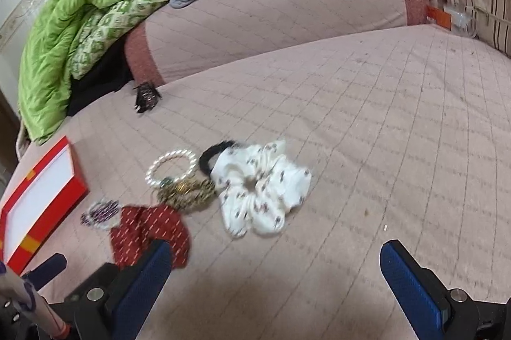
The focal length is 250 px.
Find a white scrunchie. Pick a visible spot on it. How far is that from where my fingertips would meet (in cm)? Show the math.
Where the fingertips would meet: pixel (278, 237), depth ~ 12.9 cm
White scrunchie: pixel (282, 182), depth ~ 19.6 cm
Forward = object depth - fingertip depth = 19.6 - 12.9 = 6.7 cm
Right of the fingertips ~ 0.3 cm
Down from the fingertips ~ -2.6 cm
Distance = sqrt(forward**2 + right**2 + down**2) = sqrt(6.7**2 + 0.3**2 + (-2.6)**2) = 7.2 cm
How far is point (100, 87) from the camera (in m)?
0.558
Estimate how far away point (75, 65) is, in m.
0.500
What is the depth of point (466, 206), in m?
0.171
